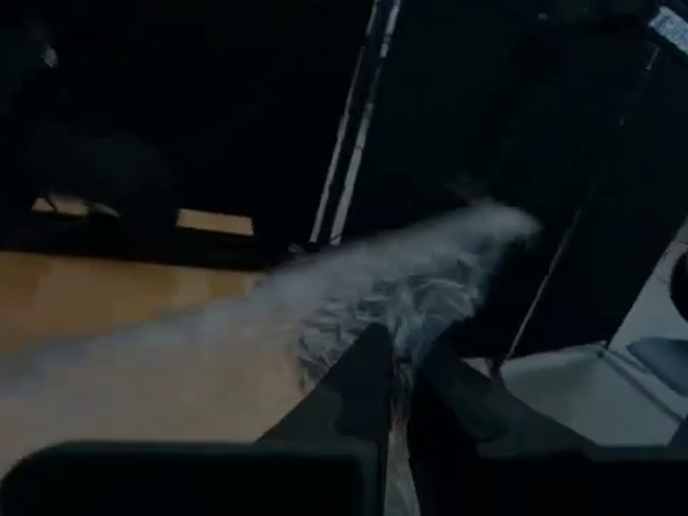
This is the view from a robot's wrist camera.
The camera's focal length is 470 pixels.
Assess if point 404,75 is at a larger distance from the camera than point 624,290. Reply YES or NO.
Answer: NO
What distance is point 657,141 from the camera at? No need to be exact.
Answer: 1.7 m
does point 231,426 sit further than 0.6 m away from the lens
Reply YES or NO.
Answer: NO
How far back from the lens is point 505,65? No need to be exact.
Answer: 1.3 m
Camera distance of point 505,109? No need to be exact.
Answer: 1.4 m
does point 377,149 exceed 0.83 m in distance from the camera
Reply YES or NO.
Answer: YES
